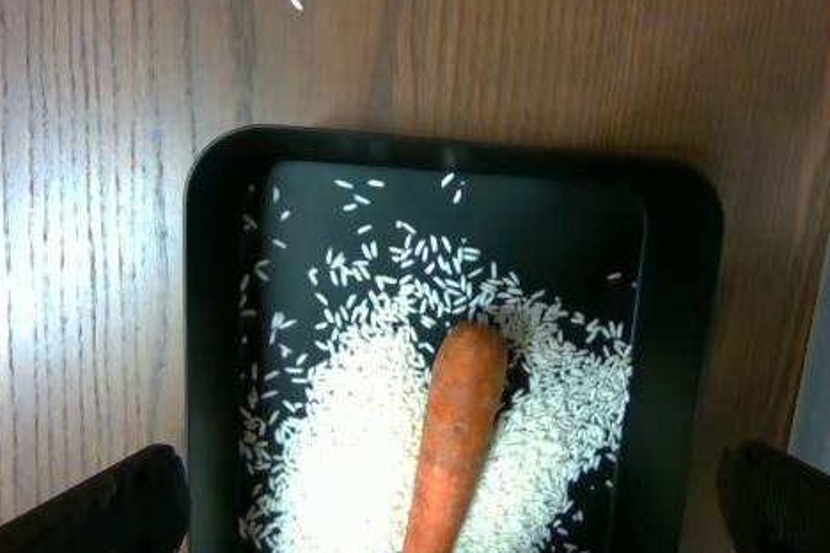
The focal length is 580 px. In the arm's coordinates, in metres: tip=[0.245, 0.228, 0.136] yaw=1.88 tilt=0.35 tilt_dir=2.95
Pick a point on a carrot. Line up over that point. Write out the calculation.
Carrot: at (454, 447)
Going straight down, the gripper lands at: (386, 299)
Gap right in the image ≈ 0.024 m
Gap up in the image ≈ -0.053 m
Image right, in the arm's axes = (cos(yaw), sin(yaw)) = (cos(1.88), sin(1.88)) = (-0.304, 0.953)
Image up, in the arm's axes = (-sin(yaw), cos(yaw)) = (-0.953, -0.304)
Move = gap right * image right + gap up * image up = 0.024 * (-0.304, 0.953) + (-0.053) * (-0.953, -0.304) = (0.043, 0.039) m
Goal = tip + move = (0.245, 0.228) + (0.043, 0.039) = (0.288, 0.267) m
Length of the move = sqrt(0.043^2 + 0.039^2) = 0.058 m
Lined up already (within 0.02 m)? 0.058 >= 0.02, so no
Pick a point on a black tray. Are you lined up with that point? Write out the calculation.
Black tray: at (215, 305)
Going straight down, the gripper lands at: (386, 299)
Gap right in the image ≈ -0.062 m
Gap up in the image ≈ 0.003 m
Image right, in the arm's axes = (cos(yaw), sin(yaw)) = (cos(1.88), sin(1.88)) = (-0.304, 0.953)
Image up, in the arm's axes = (-sin(yaw), cos(yaw)) = (-0.953, -0.304)
Move = gap right * image right + gap up * image up = -0.062 * (-0.304, 0.953) + 0.003 * (-0.953, -0.304) = (0.016, -0.060) m
Goal = tip + move = (0.245, 0.228) + (0.016, -0.060) = (0.261, 0.168) m
Length of the move = sqrt(0.016^2 + (-0.060)^2) = 0.062 m
Lined up (within 0.02 m)? 0.062 >= 0.02, so no
